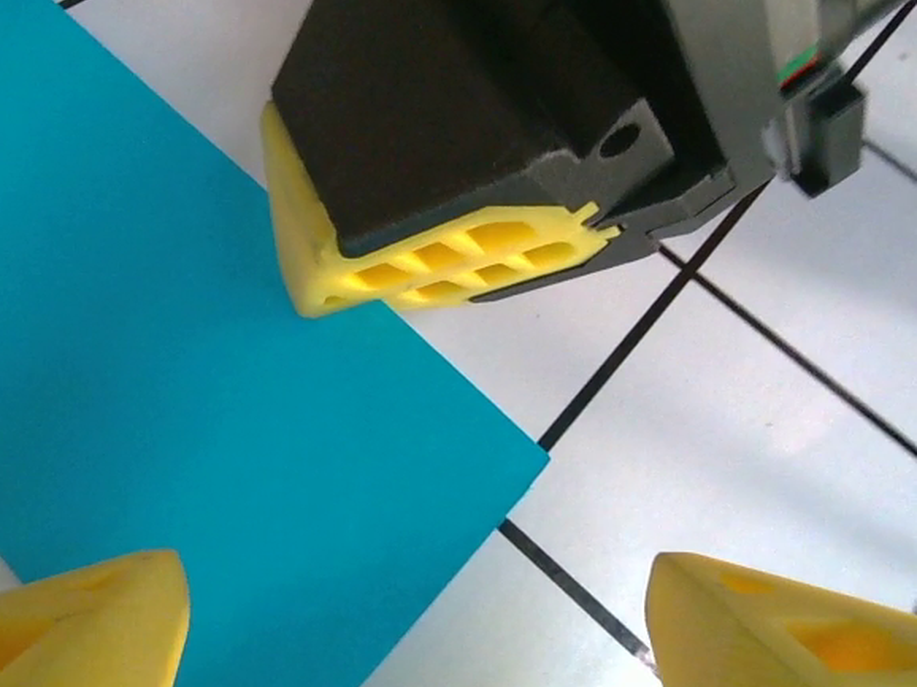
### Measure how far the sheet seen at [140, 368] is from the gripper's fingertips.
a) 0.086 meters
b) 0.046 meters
a

